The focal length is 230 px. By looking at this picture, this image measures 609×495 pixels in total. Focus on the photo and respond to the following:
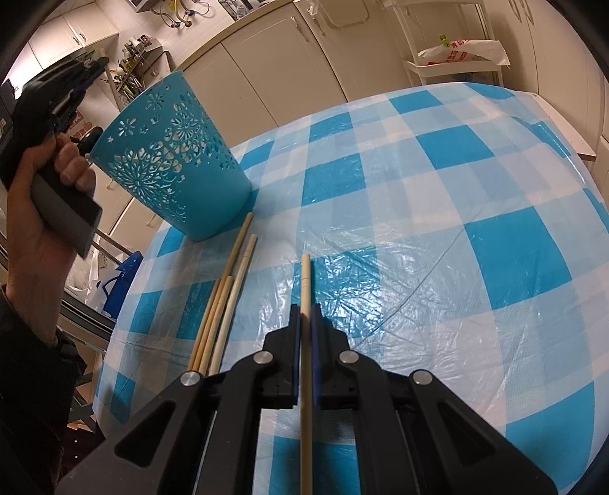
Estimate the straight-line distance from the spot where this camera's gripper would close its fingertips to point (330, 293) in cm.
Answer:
2.0

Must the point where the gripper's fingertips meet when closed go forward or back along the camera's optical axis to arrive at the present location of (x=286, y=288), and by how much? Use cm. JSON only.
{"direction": "forward", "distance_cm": 2.3}

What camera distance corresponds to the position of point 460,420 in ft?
0.14

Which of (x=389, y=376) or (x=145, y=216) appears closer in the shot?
(x=389, y=376)

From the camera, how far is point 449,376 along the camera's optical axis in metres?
0.08

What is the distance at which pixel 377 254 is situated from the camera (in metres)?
0.14

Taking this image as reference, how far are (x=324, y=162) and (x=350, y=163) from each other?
0.101 feet

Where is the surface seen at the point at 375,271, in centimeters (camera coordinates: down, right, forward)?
(0.9, 3.9, 12.9)

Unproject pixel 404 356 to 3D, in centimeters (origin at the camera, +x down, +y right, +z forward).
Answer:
(4.7, 4.6, 9.5)

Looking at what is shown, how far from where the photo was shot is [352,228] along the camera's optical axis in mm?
156

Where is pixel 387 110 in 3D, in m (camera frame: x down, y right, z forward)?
(-0.173, 0.097, 0.229)

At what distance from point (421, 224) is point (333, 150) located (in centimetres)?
13.5

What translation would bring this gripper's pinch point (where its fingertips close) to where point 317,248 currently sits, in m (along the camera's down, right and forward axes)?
(-0.041, 0.007, 0.030)

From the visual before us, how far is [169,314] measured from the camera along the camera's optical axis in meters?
0.20

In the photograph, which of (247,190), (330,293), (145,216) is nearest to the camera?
(330,293)

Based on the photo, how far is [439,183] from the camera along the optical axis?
0.14 metres

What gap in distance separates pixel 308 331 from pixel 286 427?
0.179 feet

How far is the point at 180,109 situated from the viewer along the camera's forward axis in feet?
0.50

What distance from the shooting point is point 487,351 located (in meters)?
0.07

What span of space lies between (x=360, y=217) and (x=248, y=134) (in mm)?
1193

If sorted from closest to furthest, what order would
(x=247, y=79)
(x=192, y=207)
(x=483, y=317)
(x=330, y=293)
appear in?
(x=483, y=317) < (x=330, y=293) < (x=192, y=207) < (x=247, y=79)

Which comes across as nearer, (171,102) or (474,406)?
(474,406)

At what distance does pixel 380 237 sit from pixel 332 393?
0.10 metres

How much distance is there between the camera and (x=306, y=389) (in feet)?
0.34

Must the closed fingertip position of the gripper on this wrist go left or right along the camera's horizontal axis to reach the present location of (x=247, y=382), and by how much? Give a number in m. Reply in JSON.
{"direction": "left", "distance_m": 0.020}

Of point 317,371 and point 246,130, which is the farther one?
point 246,130

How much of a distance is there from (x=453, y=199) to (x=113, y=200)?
137.4cm
